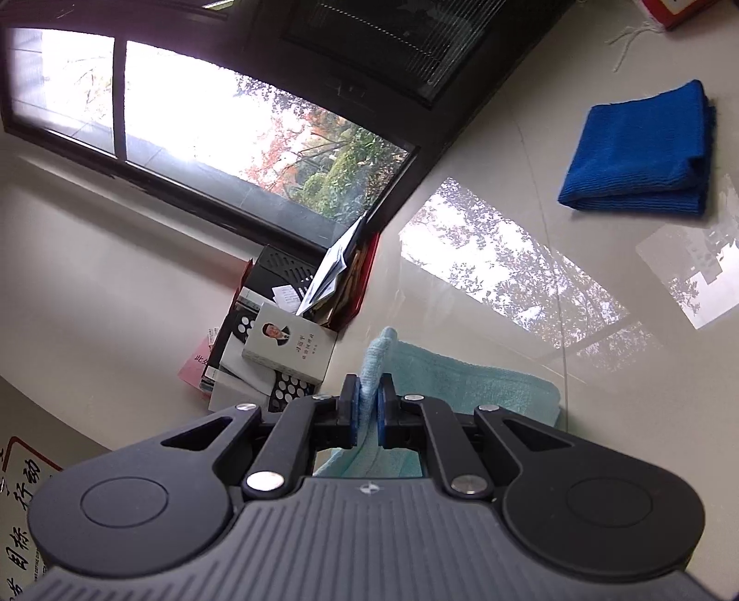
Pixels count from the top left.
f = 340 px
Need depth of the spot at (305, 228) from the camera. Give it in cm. Roughly 122.3 cm.
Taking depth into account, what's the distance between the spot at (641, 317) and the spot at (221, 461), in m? It comes to 0.258 m.
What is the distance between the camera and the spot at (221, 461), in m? About 0.062 m from the camera.
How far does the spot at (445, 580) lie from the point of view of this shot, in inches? Roughly 1.3 in.
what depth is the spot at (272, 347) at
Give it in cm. Maybe 91.3 cm.
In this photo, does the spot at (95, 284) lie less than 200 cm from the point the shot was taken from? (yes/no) yes
